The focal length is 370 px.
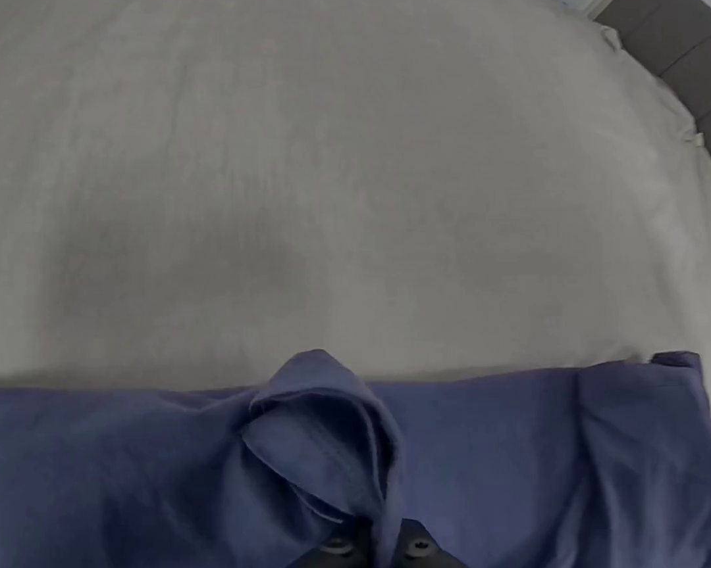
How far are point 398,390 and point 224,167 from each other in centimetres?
12.7

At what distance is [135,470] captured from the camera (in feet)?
0.34

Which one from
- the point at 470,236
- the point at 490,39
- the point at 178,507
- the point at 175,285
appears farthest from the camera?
the point at 490,39

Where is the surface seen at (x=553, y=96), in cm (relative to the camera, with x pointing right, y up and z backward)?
(19.2, 20.1, -32.0)

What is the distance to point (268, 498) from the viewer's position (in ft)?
0.36

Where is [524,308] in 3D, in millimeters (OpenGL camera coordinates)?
(91, -11, -189)

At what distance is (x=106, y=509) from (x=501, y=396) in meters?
0.17

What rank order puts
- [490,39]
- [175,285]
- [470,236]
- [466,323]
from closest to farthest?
[175,285] → [466,323] → [470,236] → [490,39]

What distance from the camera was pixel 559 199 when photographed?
0.24m

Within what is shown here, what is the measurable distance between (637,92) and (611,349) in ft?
1.92

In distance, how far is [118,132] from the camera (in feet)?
0.51

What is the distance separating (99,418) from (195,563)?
0.06m

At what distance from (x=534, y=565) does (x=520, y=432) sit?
70 mm

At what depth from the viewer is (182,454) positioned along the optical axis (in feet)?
0.36

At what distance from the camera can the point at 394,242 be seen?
17.7 centimetres

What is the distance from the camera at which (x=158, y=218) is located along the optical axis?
0.477 feet

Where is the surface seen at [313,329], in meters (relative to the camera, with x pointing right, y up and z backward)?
(-0.017, -0.018, -0.147)

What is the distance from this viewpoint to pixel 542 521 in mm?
140

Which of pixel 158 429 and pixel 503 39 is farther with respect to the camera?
pixel 503 39

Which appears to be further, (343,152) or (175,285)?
(343,152)

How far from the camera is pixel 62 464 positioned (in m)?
0.10

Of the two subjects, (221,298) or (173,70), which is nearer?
(221,298)

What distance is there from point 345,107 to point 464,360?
0.511 feet
